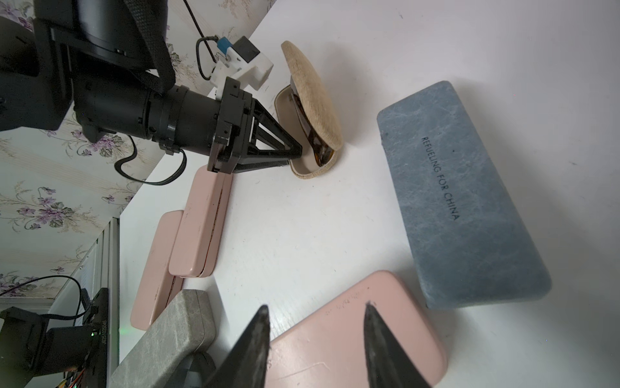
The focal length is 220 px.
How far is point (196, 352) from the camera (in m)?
0.242
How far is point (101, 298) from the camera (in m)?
0.441
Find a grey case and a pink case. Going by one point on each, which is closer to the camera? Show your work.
Grey case: pixel (479, 263), depth ≈ 13.1 cm
Pink case: pixel (317, 356), depth ≈ 16.4 cm
Compare the depths: 13.1 < 16.4
Answer: grey case
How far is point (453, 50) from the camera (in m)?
0.226
